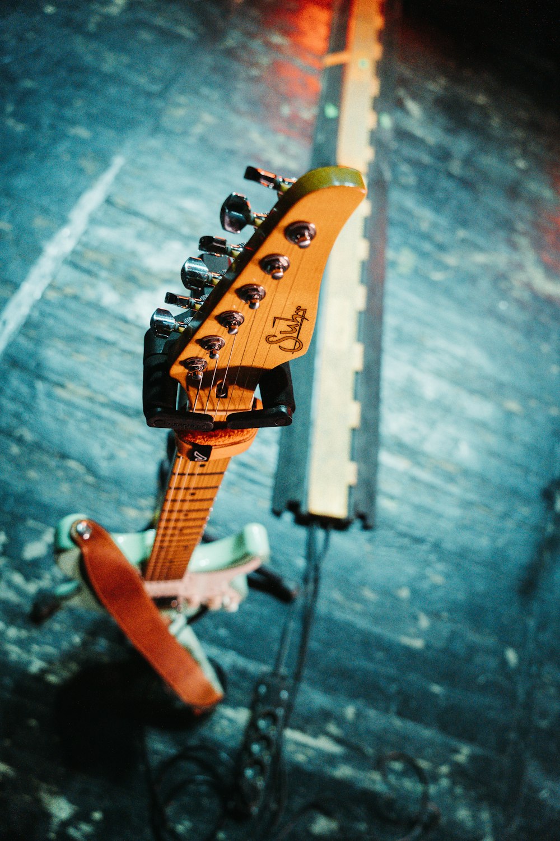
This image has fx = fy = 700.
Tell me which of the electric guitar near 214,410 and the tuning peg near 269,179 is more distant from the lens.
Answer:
The electric guitar, by depth.
